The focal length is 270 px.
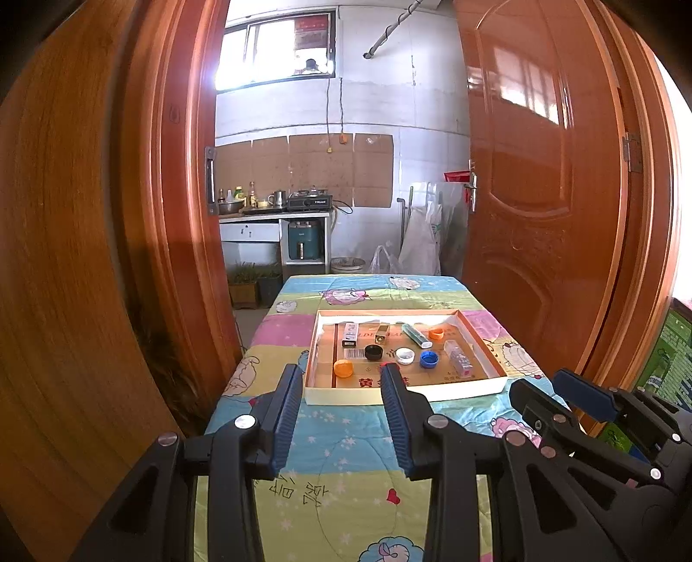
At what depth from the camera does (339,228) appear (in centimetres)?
220.8

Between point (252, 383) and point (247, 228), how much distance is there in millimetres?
1631

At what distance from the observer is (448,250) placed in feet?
5.743

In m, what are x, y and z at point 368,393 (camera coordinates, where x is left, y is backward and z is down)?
(-0.032, -0.334, 0.119)

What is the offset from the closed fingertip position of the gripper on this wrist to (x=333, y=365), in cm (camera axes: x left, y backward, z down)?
(1.5, -27.2, 6.3)

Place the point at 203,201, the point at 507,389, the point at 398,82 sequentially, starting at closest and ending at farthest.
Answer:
the point at 203,201 < the point at 507,389 < the point at 398,82

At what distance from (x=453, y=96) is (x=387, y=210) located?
4.389 feet

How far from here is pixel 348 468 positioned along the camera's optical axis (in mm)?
254

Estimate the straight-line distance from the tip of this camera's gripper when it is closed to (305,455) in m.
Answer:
0.202

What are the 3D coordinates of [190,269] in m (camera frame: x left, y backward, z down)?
(0.194, -0.296, -0.042)

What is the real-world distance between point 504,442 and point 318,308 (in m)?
0.569

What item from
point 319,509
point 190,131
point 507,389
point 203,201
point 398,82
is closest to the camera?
point 319,509

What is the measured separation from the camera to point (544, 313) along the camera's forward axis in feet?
2.120

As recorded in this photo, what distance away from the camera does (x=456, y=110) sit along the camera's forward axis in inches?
70.17

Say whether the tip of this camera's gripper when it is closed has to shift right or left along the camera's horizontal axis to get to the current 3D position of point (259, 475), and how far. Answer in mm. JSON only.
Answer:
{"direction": "left", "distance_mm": 25}

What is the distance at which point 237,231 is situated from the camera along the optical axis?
1780 millimetres

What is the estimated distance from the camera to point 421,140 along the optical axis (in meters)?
1.935

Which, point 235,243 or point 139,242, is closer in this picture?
point 139,242

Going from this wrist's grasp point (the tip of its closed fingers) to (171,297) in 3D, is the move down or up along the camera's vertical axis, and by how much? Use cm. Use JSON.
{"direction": "up", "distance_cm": 4.0}

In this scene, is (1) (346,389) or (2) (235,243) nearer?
(1) (346,389)

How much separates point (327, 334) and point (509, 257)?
753 mm

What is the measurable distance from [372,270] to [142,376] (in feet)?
4.643

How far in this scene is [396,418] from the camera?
0.293ft

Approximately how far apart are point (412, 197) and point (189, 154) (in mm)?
2177

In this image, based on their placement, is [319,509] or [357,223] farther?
[357,223]

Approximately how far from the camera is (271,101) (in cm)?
179.9

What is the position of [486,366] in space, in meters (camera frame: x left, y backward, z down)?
(-0.243, -0.396, 0.109)
